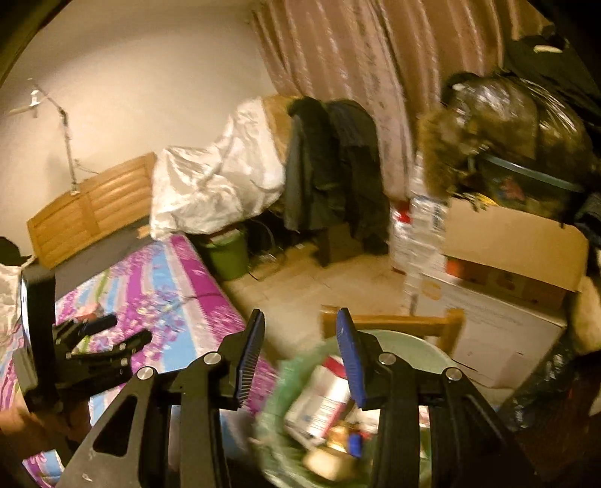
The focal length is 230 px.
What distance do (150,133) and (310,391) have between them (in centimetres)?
220.2

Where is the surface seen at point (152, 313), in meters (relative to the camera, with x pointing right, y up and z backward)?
(-0.366, -0.144, -0.477)

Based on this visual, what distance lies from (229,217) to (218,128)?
111.6 centimetres

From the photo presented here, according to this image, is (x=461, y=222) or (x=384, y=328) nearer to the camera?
(x=384, y=328)

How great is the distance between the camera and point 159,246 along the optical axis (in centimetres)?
95.4

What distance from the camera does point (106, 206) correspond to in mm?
1415

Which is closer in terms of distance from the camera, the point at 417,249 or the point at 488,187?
the point at 488,187

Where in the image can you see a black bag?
(518, 127)

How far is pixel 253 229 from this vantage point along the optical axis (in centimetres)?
155.9

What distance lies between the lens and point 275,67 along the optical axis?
5.184 feet

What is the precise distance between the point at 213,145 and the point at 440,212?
1725 millimetres

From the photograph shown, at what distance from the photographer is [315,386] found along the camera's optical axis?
294 mm

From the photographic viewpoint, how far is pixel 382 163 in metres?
1.053

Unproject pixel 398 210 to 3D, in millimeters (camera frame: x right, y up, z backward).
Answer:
(551, 255, -1193)

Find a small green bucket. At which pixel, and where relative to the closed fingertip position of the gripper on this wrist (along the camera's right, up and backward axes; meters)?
(227,255), offset (-0.466, 0.037, -1.305)

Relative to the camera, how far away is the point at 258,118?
1487 mm

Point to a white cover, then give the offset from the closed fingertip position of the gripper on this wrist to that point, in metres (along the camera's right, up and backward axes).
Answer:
[218,176], offset (-0.550, 0.571, -1.288)

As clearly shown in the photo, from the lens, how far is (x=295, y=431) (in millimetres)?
237

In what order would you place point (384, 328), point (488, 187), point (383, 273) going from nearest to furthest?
point (384, 328) < point (488, 187) < point (383, 273)

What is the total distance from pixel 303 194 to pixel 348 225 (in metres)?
0.444
